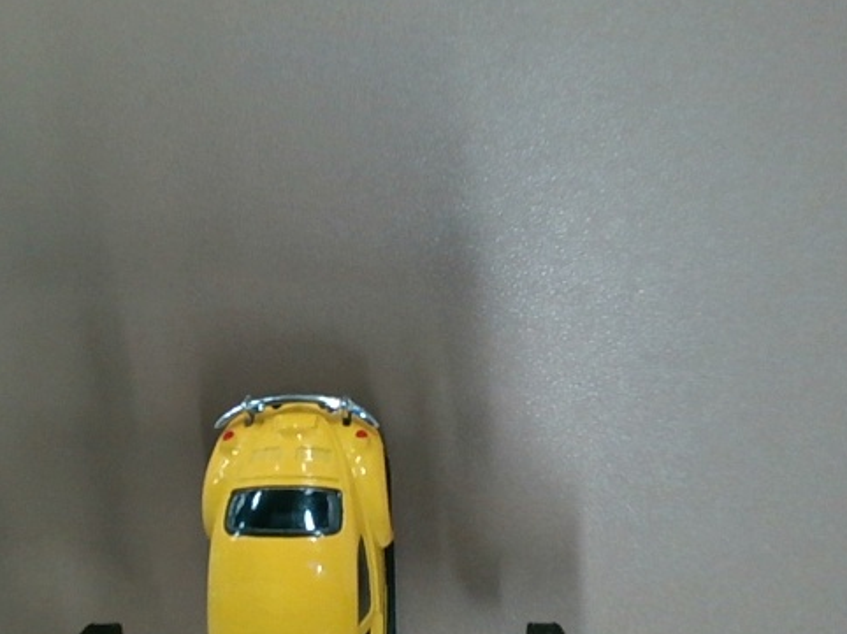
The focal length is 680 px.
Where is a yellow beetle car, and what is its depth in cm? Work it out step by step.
Pixel: (296, 482)
Endpoints: (207, 598), (391, 592)
Apparent size = sqrt((391 - 207)^2 + (598 - 592)^2) = 184 px
Physical size: about 4.4 cm
Distance from the camera = focal length * physical size / apparent size = 680 * 4.4 / 184 = 16.3 cm
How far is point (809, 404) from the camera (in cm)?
17.2
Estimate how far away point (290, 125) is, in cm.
17.1
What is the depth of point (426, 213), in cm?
17.2
